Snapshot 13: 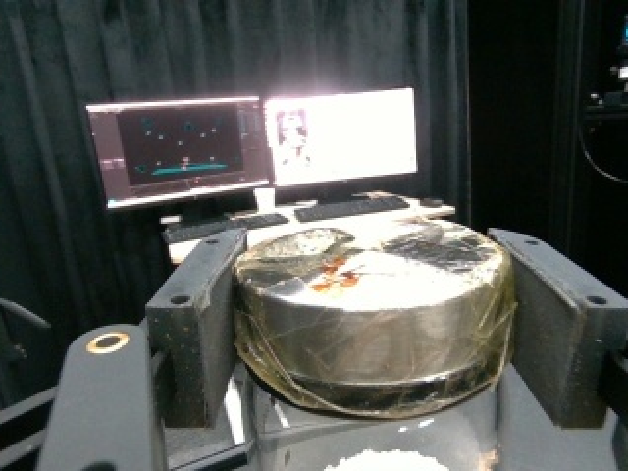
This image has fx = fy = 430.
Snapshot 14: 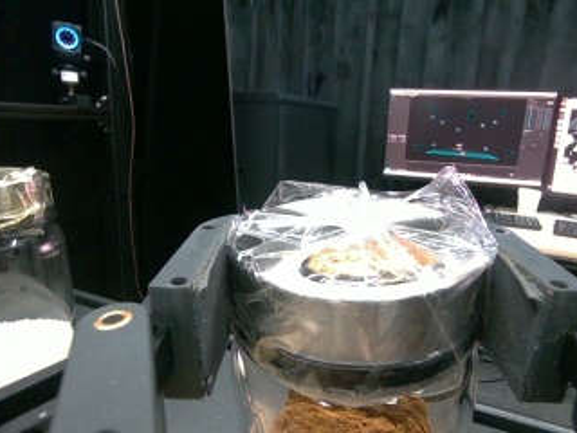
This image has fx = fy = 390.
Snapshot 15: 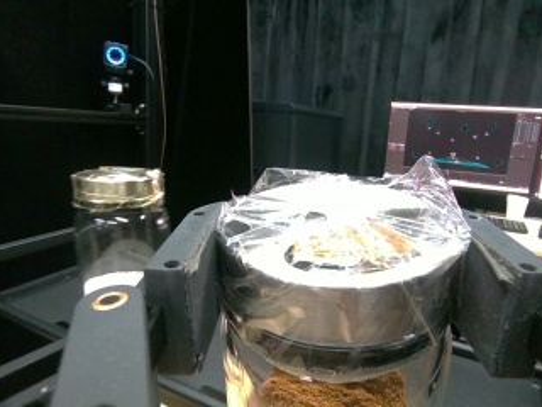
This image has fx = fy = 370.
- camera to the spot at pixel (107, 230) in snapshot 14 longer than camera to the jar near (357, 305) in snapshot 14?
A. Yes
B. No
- A.
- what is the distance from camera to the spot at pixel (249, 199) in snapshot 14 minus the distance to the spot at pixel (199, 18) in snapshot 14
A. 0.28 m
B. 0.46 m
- B.
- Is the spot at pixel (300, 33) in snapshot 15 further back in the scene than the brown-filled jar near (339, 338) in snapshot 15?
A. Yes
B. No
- A.
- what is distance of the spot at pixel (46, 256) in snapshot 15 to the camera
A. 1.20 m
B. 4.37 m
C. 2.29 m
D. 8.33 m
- A.
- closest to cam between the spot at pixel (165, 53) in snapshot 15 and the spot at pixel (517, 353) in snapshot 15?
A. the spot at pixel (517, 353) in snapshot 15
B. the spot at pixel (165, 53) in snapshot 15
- A.
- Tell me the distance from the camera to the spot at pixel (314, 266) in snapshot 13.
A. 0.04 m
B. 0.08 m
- B.
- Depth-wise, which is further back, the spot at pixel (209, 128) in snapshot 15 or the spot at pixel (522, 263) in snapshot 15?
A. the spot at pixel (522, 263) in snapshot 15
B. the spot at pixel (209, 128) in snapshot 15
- B.
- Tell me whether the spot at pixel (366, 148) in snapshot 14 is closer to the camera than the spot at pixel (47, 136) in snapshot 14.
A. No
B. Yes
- A.
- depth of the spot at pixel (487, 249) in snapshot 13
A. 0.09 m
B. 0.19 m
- A.
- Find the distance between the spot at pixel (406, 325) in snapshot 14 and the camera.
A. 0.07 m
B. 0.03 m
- A.
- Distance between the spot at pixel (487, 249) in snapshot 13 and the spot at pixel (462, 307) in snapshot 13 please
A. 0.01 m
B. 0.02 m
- B.
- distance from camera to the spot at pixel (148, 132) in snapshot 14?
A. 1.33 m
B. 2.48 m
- A.
